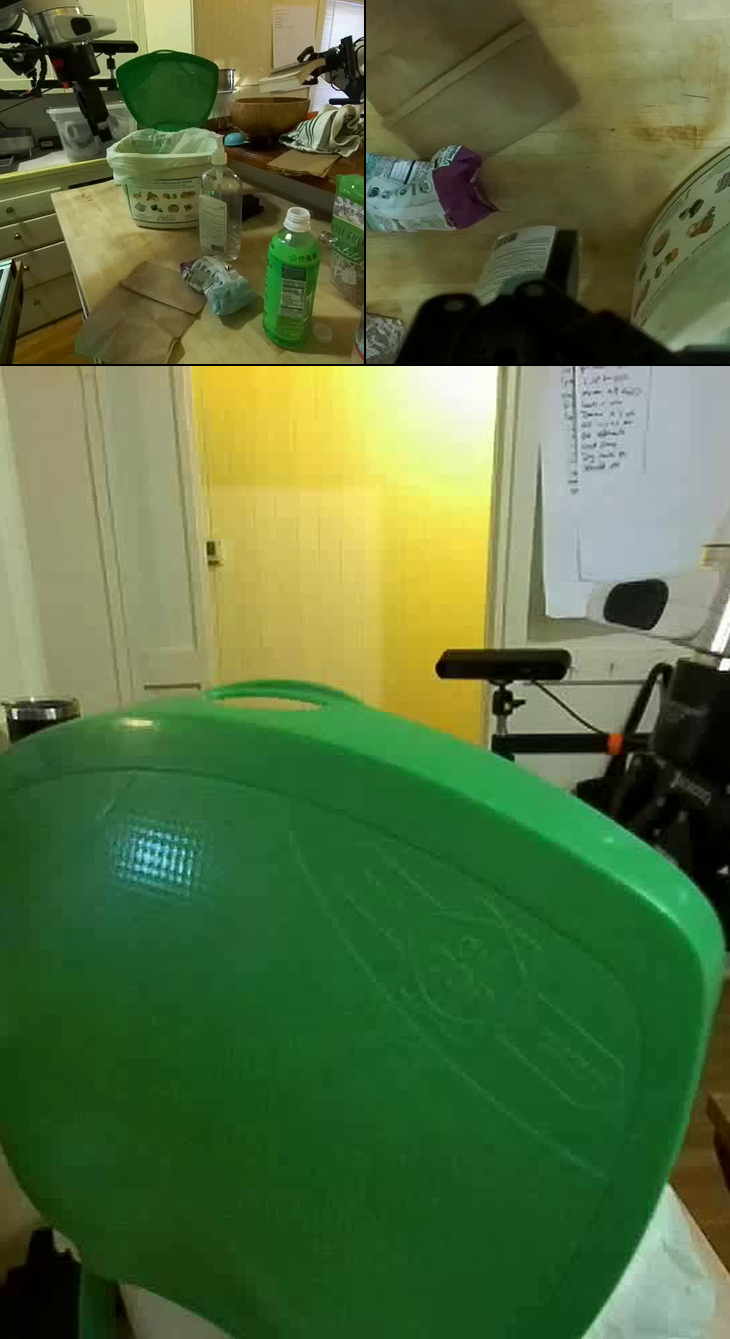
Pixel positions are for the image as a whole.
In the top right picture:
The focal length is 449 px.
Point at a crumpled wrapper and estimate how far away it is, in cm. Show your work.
Location: (408, 192)
Edge pixels: (415, 159), (420, 230)
Span in pixels = sqrt((420 - 415)**2 + (230 - 159)**2) = 71 px
Actual span ~ 6.6 cm
Depth = focal length * actual span / span in pixels = 449 * 6.6 / 71 = 41.7 cm
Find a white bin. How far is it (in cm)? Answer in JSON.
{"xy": [694, 226], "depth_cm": 36.3}
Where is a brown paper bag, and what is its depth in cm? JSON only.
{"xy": [425, 56], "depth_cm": 38.3}
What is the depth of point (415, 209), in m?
0.394
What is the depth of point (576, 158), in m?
0.437
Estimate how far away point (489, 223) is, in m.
0.479
